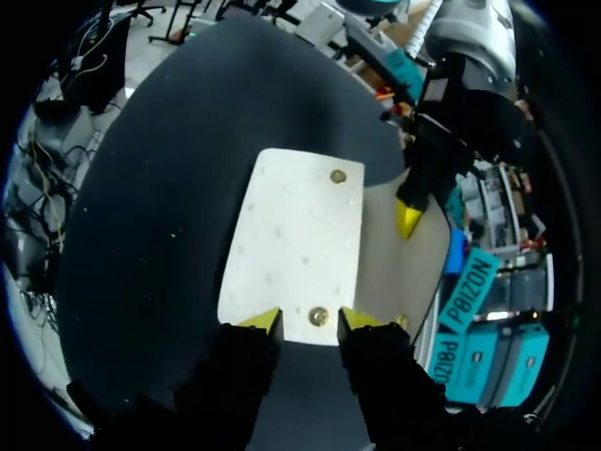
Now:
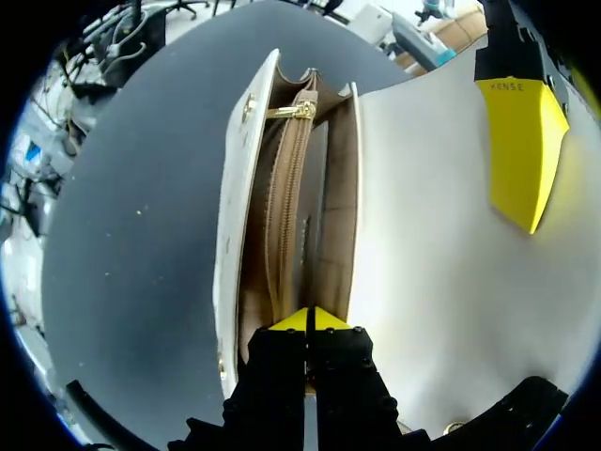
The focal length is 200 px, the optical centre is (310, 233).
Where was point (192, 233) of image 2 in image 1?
[225, 246]
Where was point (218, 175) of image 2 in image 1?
[236, 197]
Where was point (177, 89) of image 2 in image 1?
[182, 118]
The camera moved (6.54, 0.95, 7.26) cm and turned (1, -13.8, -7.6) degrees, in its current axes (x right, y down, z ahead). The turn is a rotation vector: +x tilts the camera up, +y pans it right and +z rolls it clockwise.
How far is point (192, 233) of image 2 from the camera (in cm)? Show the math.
Same point in image 1: (225, 246)
Lens distortion: too large to triangulate
Depth ≈ 16.5 cm
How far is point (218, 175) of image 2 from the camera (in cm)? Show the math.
Same point in image 1: (236, 197)
Lens distortion: too large to triangulate
Depth ≈ 18.0 cm
